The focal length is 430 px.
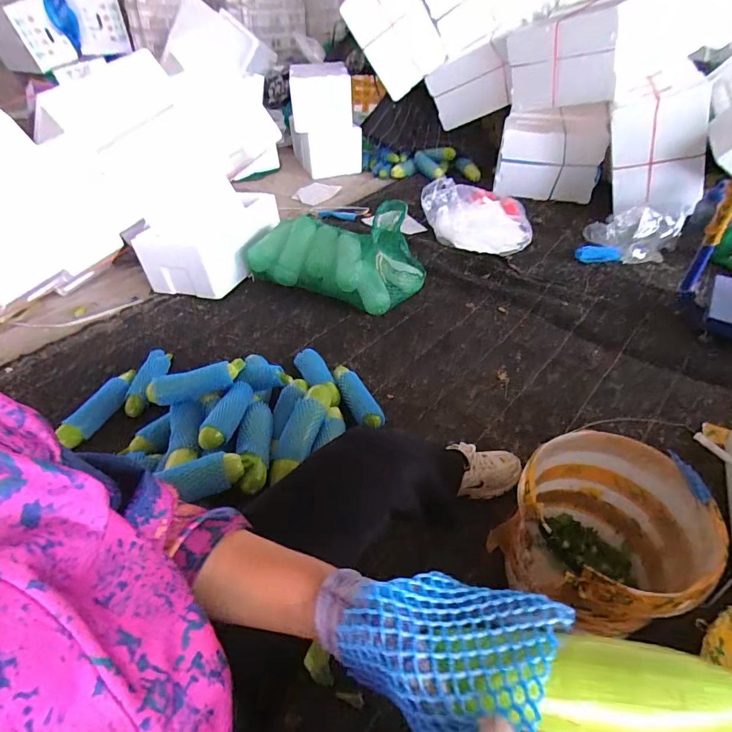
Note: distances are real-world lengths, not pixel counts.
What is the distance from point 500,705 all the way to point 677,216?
5.446 feet

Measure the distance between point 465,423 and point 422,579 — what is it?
74.3 cm

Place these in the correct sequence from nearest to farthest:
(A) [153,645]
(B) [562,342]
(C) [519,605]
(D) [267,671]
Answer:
1. (A) [153,645]
2. (C) [519,605]
3. (D) [267,671]
4. (B) [562,342]

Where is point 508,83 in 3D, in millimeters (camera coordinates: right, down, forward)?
(617, -1220, 1868)

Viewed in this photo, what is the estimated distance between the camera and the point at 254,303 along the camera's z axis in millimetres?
1337

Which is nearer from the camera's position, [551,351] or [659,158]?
[551,351]

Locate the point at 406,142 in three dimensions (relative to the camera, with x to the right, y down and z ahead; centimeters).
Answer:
(19.5, -107.4, 207.0)

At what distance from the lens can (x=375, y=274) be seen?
50.75 inches

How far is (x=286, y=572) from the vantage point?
33.3 cm

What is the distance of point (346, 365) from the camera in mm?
1164

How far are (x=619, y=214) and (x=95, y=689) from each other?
5.948 ft

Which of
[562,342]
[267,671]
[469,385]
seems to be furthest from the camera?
[562,342]

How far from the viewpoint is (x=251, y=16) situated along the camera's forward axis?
2155 millimetres

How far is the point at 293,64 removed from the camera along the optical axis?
83.51 inches

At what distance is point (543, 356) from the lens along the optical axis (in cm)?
117.6

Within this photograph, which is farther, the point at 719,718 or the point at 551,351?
the point at 551,351

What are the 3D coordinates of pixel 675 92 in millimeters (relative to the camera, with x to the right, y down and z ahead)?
(1033, -910, 1438)

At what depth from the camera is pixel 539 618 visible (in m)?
0.283

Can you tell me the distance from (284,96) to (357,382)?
1744 millimetres

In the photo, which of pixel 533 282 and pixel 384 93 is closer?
pixel 533 282

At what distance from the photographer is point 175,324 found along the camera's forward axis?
1299 millimetres

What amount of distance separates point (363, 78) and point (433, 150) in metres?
0.459

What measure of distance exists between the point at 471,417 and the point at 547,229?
3.419 ft
